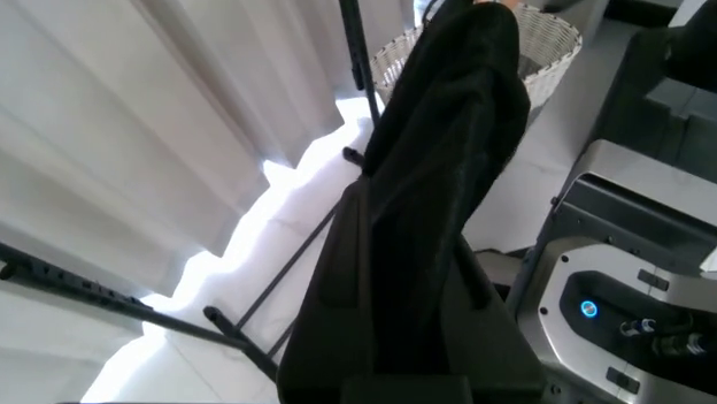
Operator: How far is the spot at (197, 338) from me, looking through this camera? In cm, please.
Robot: Approx. 111.5 centimeters
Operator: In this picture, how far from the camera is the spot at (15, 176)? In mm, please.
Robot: Approx. 779 millimeters
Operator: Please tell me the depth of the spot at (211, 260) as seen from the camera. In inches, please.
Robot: Approx. 48.9 inches
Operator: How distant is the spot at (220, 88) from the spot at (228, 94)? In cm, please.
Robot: Approx. 3.0 centimeters
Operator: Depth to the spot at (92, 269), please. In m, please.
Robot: Approx. 1.008 meters
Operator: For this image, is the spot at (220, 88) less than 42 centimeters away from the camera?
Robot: No
